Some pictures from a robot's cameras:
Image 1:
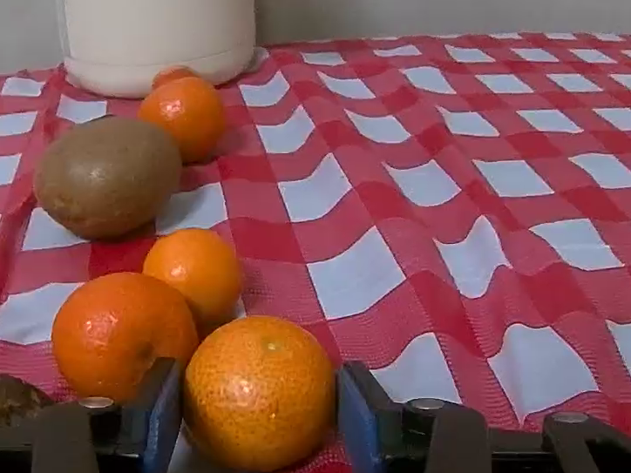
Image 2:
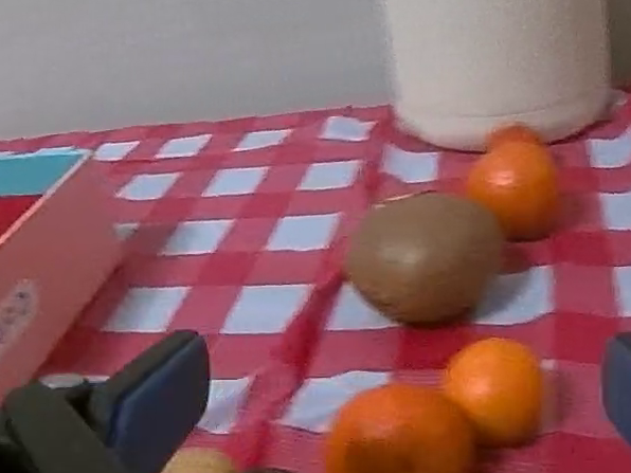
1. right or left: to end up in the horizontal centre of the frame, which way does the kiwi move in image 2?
Left.
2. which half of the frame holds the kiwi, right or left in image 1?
Left.
